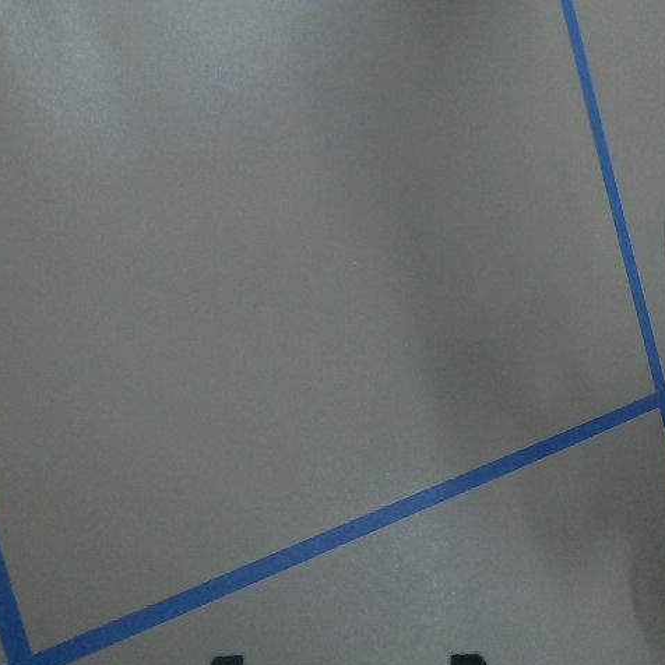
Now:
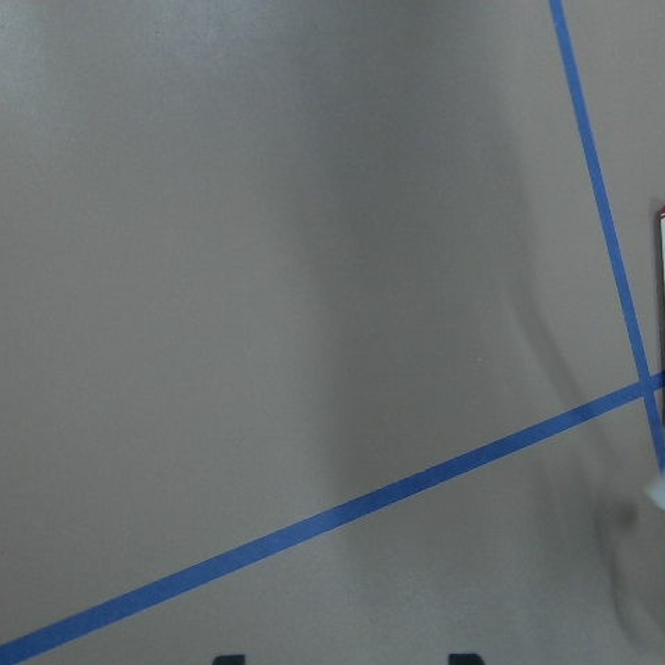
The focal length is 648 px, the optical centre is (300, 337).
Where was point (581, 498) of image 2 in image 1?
[602, 504]
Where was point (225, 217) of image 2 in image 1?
[270, 238]
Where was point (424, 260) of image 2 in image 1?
[453, 278]
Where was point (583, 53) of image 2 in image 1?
[601, 80]
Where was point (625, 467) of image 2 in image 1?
[642, 474]
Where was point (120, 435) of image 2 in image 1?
[175, 443]
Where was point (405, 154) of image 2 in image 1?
[436, 177]
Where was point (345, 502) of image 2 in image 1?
[381, 507]
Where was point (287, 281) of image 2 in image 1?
[327, 298]
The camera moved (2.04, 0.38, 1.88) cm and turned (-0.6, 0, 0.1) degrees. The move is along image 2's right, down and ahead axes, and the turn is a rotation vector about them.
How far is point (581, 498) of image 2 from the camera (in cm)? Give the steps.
In image 1: (602, 504)
Lens distortion: small
Without the rotation = (602, 504) rotated by (0.6, 0, -0.1) degrees = (601, 496)
Shift in x = 601 - 581 = 20 px
Pixels from centre = 601 - 300 = 301 px
Depth = (focal length * move right - pixels from centre * move ahead) / shift = (648 * 2.04 - 301 * 1.88) / 20 = (1321.92 - 565.88) / 20 = 756.04 / 20 = 37.8 cm
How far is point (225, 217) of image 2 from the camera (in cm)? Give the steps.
In image 1: (270, 238)
Lens distortion: small
Without the rotation = (270, 238) rotated by (0.6, 0, -0.1) degrees = (270, 231)
Shift in x = 270 - 225 = 45 px
Pixels from centre = 270 - 300 = -30 px
Depth = (focal length * move right - pixels from centre * move ahead) / shift = (648 * 2.04 - (-30) * 1.88) / 45 = (1321.92 - (-56.4)) / 45 = 1378.32 / 45 = 30.6 cm
